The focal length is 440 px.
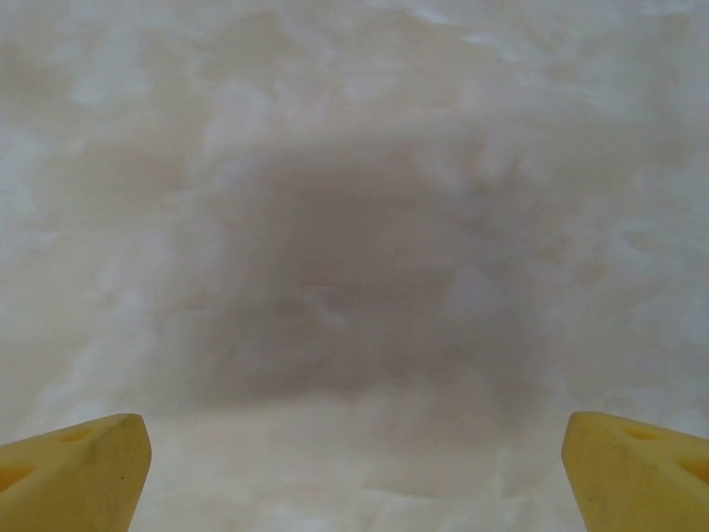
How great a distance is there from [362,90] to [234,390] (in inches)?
4.56

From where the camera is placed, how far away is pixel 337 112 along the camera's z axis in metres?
0.160

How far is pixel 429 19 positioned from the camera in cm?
16.6

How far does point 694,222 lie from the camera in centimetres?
15.5

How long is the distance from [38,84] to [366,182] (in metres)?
0.126

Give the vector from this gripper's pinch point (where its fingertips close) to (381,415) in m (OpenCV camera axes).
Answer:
(0.008, 0.011, 0.047)

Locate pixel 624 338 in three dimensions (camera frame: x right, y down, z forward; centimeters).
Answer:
(9.2, 2.3, 14.7)

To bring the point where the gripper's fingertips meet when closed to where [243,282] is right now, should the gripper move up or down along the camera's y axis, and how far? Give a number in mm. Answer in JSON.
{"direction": "up", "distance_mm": 32}

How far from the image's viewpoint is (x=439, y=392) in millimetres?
142

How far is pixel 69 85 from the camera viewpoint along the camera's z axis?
159 millimetres

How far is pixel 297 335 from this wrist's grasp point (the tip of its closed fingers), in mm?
56

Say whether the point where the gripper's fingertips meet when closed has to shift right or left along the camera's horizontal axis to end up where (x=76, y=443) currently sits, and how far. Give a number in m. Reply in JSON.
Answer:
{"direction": "left", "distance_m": 0.050}

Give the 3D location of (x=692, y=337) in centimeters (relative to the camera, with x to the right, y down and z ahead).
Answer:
(11.6, 2.3, 14.8)

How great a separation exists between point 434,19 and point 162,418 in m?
0.173

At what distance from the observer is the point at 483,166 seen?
157 mm

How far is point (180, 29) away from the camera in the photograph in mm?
165

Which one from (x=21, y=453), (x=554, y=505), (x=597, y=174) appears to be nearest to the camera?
(x=21, y=453)

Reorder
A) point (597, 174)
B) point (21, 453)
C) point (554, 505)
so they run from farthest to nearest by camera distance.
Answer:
1. point (597, 174)
2. point (554, 505)
3. point (21, 453)

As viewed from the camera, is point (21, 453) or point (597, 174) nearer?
point (21, 453)

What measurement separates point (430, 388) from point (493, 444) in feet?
0.088

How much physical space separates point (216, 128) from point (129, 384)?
93mm

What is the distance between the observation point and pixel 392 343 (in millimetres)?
145

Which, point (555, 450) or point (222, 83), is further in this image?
point (222, 83)

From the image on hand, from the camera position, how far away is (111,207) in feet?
0.495

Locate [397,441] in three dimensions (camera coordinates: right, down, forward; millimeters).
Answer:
(14, 54, 139)

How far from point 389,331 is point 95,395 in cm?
9.7

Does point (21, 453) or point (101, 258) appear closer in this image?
point (21, 453)
